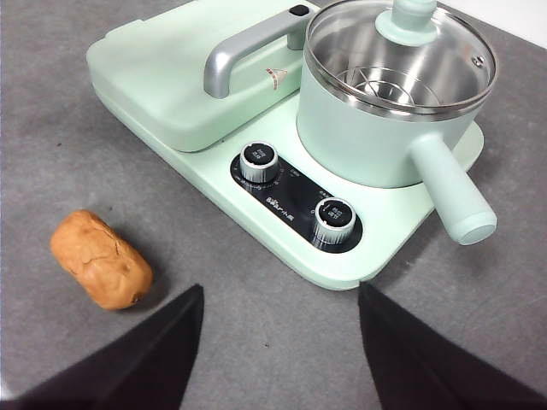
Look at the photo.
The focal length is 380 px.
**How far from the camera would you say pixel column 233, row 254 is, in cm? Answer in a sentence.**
It's 35.6 centimetres away.

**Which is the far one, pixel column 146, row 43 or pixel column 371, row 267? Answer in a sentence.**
Pixel column 146, row 43 is more distant.

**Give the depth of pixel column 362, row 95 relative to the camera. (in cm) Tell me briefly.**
Close to 28.3 centimetres.

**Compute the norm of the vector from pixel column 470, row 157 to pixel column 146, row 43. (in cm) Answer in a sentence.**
That's roughly 34.1 centimetres.

